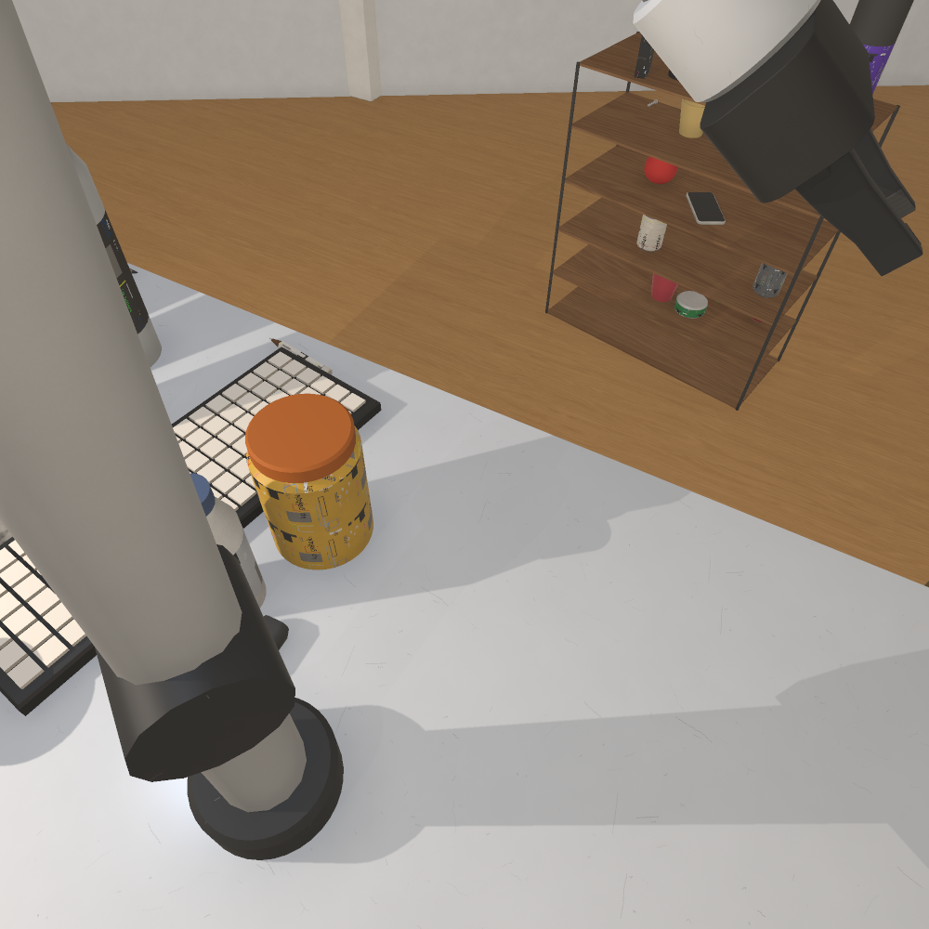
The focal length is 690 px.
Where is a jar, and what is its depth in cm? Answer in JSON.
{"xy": [310, 479], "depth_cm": 45.5}
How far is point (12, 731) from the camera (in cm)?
45.6
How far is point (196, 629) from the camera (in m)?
0.25
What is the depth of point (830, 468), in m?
1.75
